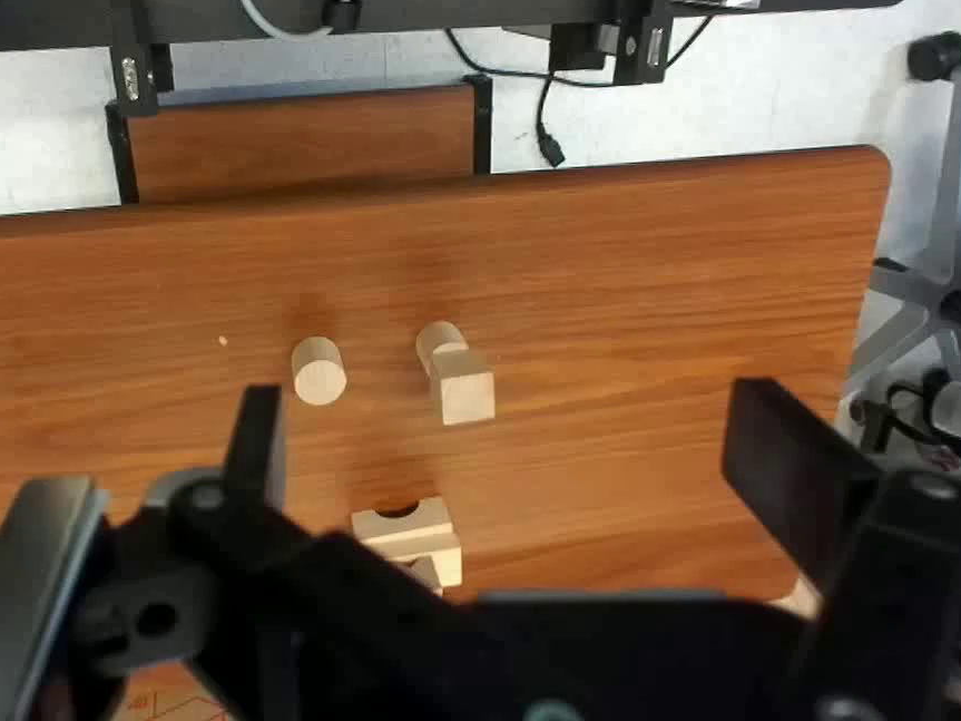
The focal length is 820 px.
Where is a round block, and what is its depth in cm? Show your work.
Pixel: (319, 371)
Edges: (309, 338), (325, 403)
Size in the image = √((325 − 309)² + (403 − 338)²) = 67 px
Physical size ≈ 3.9 cm
Distance = focal length × physical size ÷ size in the image = 820 × 3.9 ÷ 67 = 47.7 cm
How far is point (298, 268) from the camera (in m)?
0.461
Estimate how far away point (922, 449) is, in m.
1.495
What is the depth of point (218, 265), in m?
0.454
